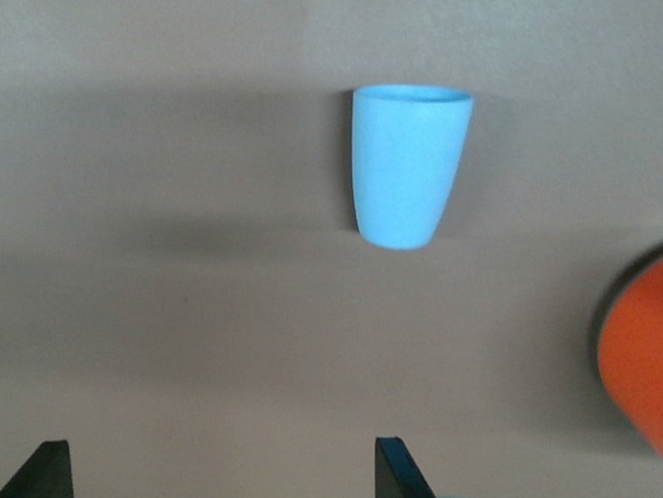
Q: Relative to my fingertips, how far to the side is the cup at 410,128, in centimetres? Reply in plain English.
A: The horizontal offset in the image from the tool tip to the cup at 410,128 is 10.6 centimetres right.
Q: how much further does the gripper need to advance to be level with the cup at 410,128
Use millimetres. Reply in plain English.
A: Looking down the gripper's axis, the fingertips are behind the cup at 410,128 by 167 millimetres.
